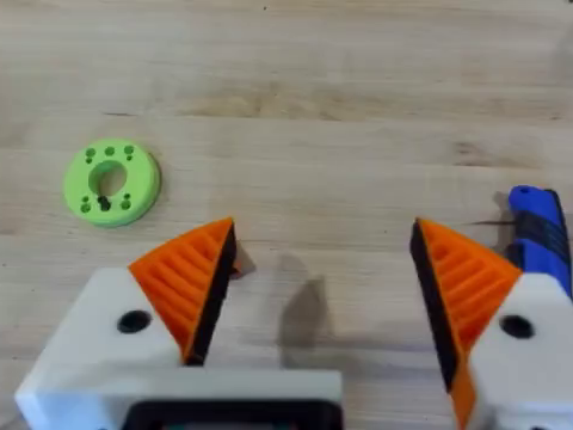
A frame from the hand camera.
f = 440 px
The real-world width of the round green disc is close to 9.0 centimeters.
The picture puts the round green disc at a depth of 41.3 centimeters.
